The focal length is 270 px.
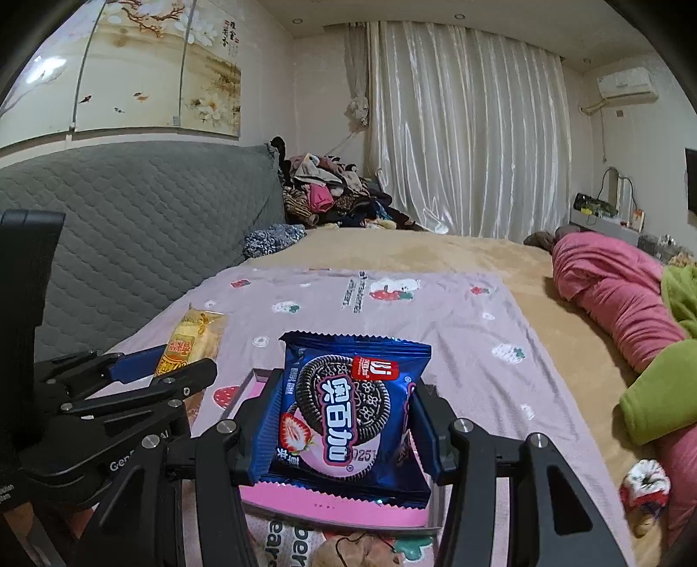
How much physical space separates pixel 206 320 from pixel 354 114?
104.90 inches

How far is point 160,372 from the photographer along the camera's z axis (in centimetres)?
14.9

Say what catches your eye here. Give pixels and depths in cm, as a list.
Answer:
- blue cookie packet [349,410]: 9.5 cm

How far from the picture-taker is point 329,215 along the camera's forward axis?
172.5cm

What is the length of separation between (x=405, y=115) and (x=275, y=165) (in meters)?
1.36

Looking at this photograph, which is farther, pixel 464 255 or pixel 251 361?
pixel 464 255

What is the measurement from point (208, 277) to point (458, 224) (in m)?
2.19

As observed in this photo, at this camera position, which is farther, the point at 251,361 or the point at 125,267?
the point at 125,267

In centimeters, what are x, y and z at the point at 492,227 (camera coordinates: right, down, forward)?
(143.4, -76.3, 227.9)

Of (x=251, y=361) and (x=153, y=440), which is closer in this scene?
(x=153, y=440)

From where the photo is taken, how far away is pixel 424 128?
1.95 m

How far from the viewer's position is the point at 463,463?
5.8 cm

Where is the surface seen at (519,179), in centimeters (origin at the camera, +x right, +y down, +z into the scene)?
(171.4, -124.2, 202.8)

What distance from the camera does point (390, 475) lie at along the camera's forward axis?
0.08m

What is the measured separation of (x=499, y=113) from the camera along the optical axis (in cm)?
175.3

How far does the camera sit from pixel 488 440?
0.210ft

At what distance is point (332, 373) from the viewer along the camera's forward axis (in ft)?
0.35

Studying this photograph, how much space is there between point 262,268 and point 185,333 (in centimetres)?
83.9
